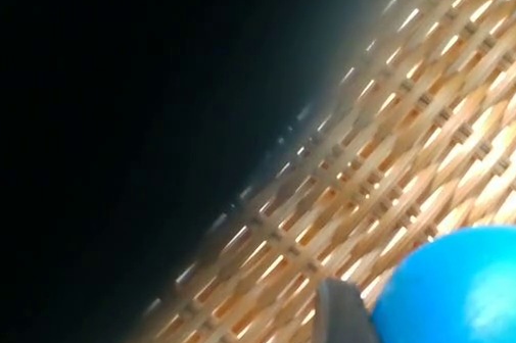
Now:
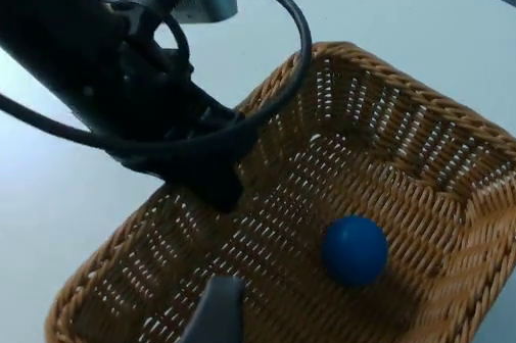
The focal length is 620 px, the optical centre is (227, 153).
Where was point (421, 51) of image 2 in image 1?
out of view
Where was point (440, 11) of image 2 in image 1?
out of view
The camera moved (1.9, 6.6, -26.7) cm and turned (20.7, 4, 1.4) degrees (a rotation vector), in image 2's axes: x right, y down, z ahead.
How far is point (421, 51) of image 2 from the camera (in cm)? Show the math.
Match in image 1: out of view, so can't triangulate
Estimated depth: about 61.0 cm
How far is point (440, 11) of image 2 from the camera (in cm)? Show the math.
Match in image 1: out of view, so can't triangulate
Estimated depth: about 63.9 cm
